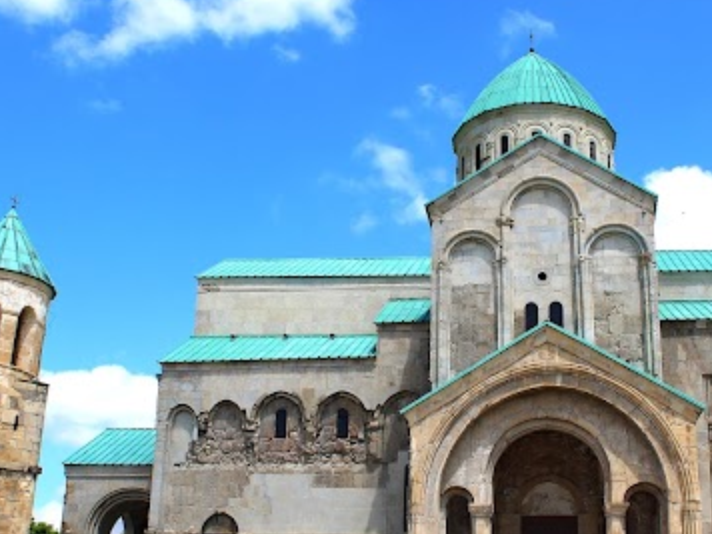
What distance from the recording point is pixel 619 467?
87.8 feet

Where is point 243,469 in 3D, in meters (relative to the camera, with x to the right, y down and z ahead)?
(-3.49, 6.26, 33.40)

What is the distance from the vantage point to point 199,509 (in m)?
33.2

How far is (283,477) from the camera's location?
3311 centimetres

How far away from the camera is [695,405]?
26.6 meters

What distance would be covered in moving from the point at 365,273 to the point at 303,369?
239 inches

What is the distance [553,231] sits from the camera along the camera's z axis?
31421mm

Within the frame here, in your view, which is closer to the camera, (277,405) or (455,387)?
(455,387)

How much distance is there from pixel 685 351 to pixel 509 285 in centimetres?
572

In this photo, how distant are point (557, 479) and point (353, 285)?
12007 mm

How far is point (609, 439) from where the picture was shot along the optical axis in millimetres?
27053

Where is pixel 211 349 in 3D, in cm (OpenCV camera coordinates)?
(-480, 273, 3596)

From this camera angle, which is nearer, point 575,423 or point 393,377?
point 575,423

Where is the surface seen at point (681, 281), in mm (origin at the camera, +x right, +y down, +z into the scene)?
(11079, 471, 36176)

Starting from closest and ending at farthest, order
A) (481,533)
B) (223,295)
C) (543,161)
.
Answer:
(481,533), (543,161), (223,295)

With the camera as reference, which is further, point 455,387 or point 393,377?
point 393,377

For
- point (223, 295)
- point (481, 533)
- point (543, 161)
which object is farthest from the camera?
point (223, 295)

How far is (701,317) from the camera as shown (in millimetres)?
31523

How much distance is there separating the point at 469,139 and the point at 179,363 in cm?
1242

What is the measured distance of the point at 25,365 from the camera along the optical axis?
33.1 meters

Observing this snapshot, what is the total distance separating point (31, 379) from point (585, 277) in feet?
55.2

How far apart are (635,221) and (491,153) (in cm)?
665

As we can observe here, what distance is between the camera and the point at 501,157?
32365mm
